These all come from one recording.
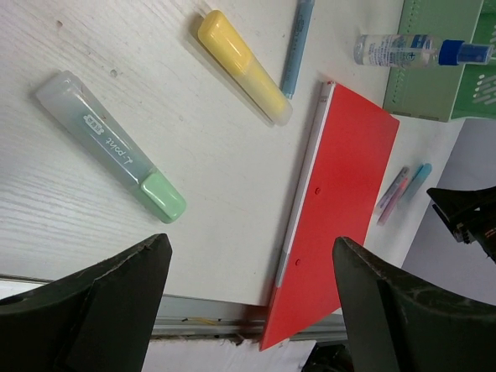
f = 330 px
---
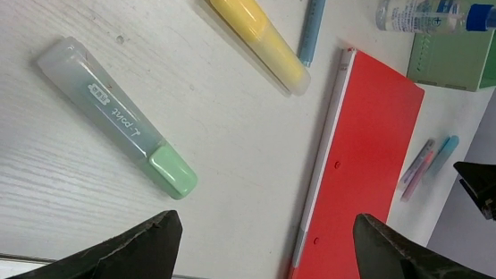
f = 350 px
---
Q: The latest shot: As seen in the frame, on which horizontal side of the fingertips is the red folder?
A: Right.
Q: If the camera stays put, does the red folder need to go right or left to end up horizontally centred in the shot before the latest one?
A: Left.
